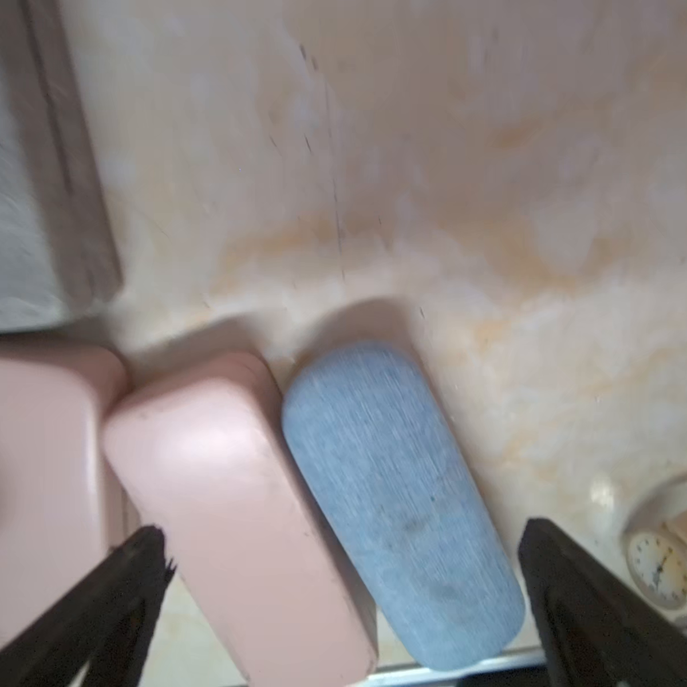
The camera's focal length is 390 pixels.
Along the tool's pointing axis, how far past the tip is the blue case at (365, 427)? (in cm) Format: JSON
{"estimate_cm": 5.7}

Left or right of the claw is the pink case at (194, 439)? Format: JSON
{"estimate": "left"}

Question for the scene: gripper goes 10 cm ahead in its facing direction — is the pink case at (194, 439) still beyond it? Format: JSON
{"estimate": false}

